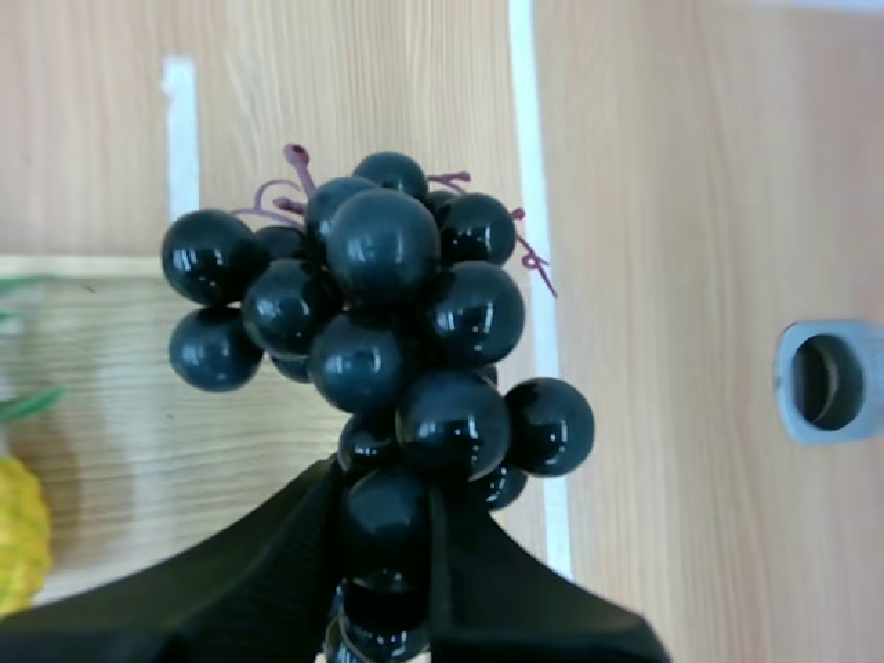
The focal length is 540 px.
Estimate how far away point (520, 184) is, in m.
0.27
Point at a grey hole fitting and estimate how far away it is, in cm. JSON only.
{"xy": [828, 381], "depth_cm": 30.7}
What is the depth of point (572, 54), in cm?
28.2
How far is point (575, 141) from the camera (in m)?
0.28
